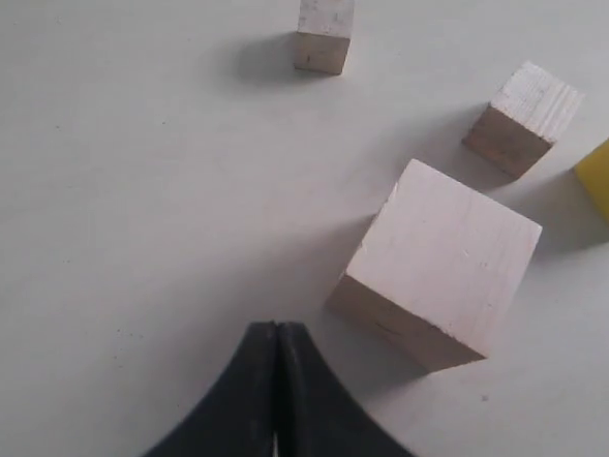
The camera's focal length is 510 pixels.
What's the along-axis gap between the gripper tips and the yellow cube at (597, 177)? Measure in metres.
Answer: around 0.245 m
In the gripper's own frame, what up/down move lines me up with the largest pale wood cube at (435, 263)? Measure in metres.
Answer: 0.037 m down
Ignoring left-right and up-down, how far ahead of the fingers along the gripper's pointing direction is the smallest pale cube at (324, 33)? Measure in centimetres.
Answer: around 28.8 cm
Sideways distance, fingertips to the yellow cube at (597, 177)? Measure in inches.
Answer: 8.7 in to the right
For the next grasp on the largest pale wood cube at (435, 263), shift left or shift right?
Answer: right
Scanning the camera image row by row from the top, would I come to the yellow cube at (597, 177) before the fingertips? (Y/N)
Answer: Y
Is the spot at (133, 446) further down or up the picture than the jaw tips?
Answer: down
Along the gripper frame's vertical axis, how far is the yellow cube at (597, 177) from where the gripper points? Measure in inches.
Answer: 0.9 in down
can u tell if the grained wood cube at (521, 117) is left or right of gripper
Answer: right
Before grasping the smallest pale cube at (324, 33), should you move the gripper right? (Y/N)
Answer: Y
